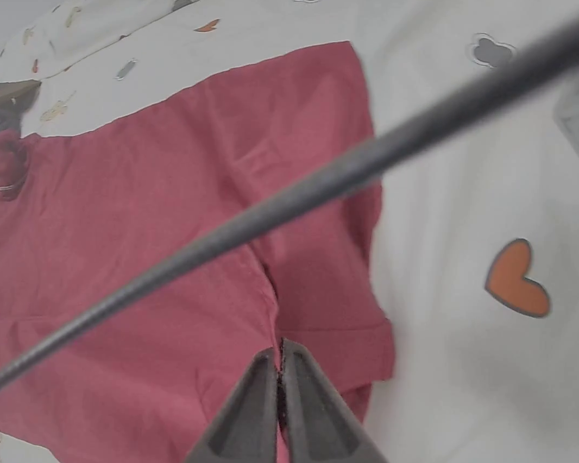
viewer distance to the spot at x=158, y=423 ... 14.8 cm.
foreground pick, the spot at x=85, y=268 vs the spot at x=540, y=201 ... The spot at x=540, y=201.
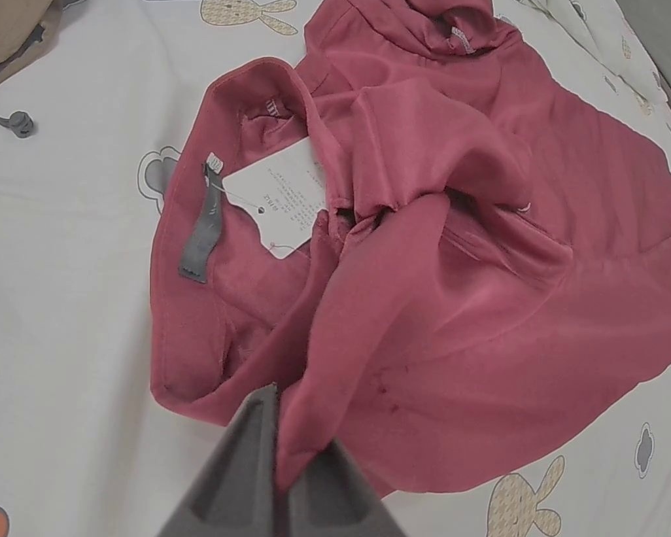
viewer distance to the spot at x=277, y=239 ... 15.5 cm.
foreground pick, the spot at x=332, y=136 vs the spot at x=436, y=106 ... The spot at x=436, y=106.
